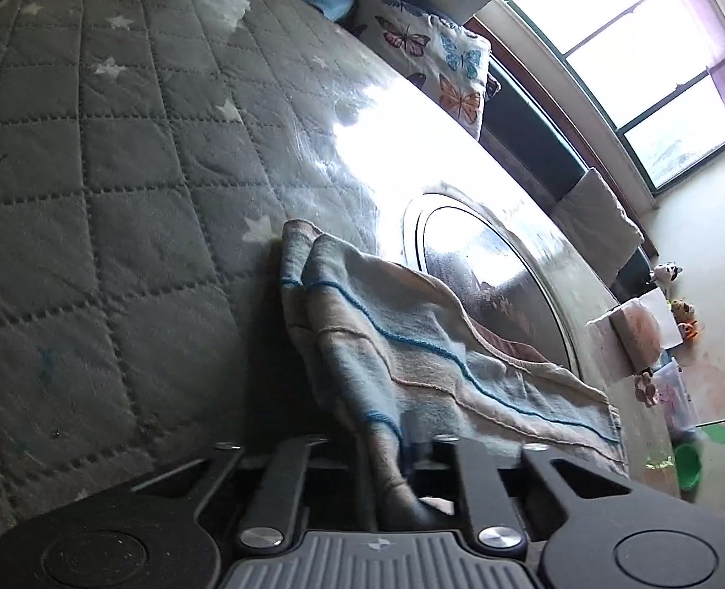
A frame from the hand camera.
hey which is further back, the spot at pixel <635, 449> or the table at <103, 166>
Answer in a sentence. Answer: Comparing the spot at pixel <635, 449> with the table at <103, 166>, the object at greater depth is the spot at pixel <635, 449>.
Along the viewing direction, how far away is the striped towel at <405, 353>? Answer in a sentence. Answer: The distance between the camera and the striped towel at <405, 353> comes out to 179 mm.
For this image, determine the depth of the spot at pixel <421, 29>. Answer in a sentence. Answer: Along the camera's viewing axis, the spot at pixel <421, 29> is 1299 mm out.
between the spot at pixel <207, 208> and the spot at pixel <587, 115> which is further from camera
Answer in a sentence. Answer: Out of the spot at pixel <207, 208> and the spot at pixel <587, 115>, the one further from the camera is the spot at pixel <587, 115>.
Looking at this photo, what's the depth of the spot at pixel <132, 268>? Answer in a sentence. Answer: The spot at pixel <132, 268> has a depth from the camera of 145 mm.
